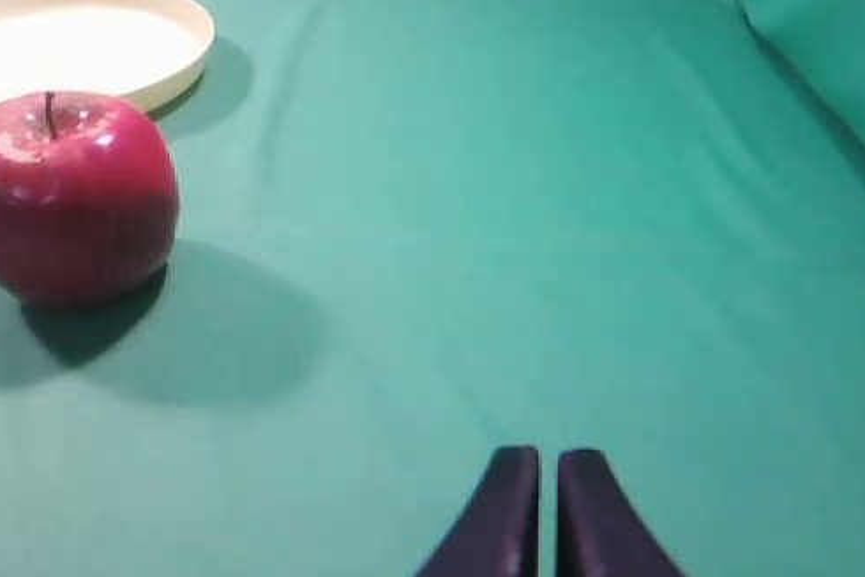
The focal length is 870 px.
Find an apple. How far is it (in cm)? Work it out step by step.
Location: (78, 187)
Edge pixels: (79, 92), (79, 304)
Span in pixels = 304 − 92 = 212 px
Physical span ≈ 7.9 cm
Depth = focal length × physical span / span in pixels = 870 × 7.9 / 212 = 32.4 cm
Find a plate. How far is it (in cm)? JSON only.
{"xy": [133, 41], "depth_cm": 51.7}
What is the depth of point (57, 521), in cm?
26.3
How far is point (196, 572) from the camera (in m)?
0.25
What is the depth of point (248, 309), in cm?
34.5
